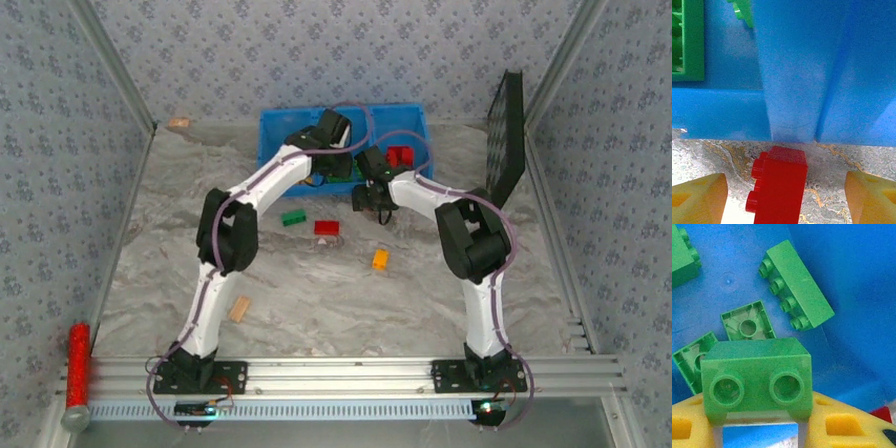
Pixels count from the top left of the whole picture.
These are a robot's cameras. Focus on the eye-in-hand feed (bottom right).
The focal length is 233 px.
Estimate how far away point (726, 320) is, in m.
0.172
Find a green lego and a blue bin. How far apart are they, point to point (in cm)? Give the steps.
Green lego: at (758, 375), depth ≈ 6.8 cm
Blue bin: at (870, 248), depth ≈ 11.6 cm
Offset in the image plane ≈ 7.8 cm
Depth offset = 11.6 − 6.8 = 4.8 cm
Total distance = √(offset in the image plane² + depth offset²) = √(7.8² + 4.8²) = 9.2 cm
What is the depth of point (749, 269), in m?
0.191
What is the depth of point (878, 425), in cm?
6.3
